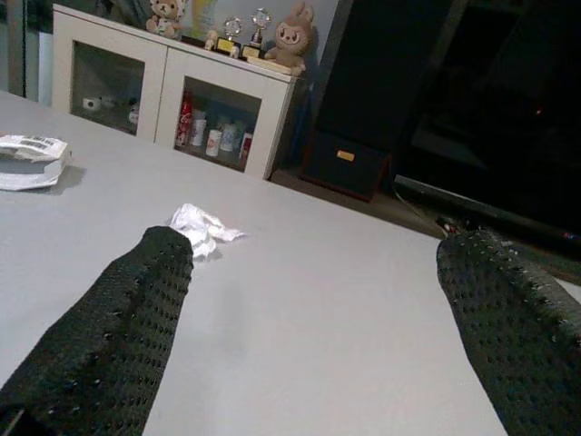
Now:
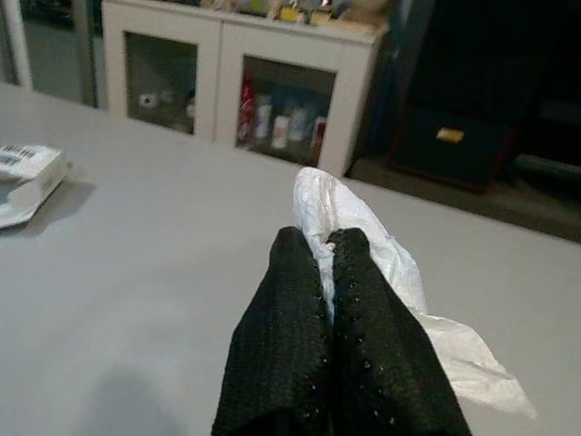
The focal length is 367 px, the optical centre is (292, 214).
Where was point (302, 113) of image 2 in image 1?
[232, 129]
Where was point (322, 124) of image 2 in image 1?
[249, 140]
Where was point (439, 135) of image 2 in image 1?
[338, 155]
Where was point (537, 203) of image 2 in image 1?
[407, 211]
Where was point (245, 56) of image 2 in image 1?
[186, 77]
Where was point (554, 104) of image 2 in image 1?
[419, 139]
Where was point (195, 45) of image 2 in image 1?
[142, 63]
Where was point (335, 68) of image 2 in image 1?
[261, 96]
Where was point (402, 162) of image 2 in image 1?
[310, 174]
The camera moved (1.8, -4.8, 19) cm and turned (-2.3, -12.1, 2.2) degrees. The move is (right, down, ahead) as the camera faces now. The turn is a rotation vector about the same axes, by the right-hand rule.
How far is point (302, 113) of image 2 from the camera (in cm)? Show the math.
In image 1: (232, 129)
Lens distortion: small
Without the rotation = (232, 129) rotated by (2.3, 12.1, -2.2) degrees = (306, 115)
Parallax in x = 306 - 302 = 4 px, too small to triangulate
Depth by eye ≈ 91.5 cm
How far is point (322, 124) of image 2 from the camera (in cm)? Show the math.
In image 1: (249, 140)
Lens distortion: small
Without the rotation = (249, 140) rotated by (2.3, 12.1, -2.2) degrees = (324, 125)
Parallax in x = 324 - 322 = 2 px, too small to triangulate
Depth by eye ≈ 91.4 cm
